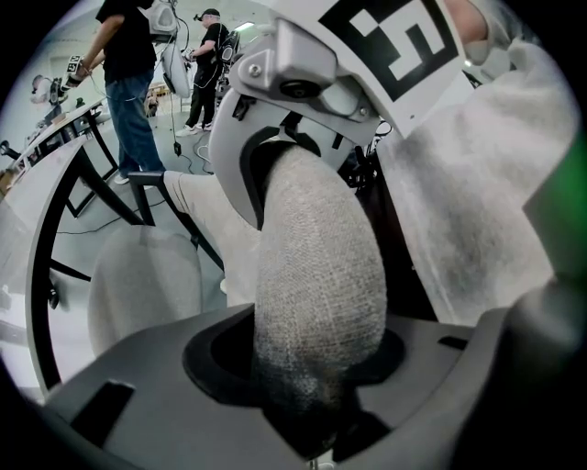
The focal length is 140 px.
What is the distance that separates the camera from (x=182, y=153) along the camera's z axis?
123.7 cm
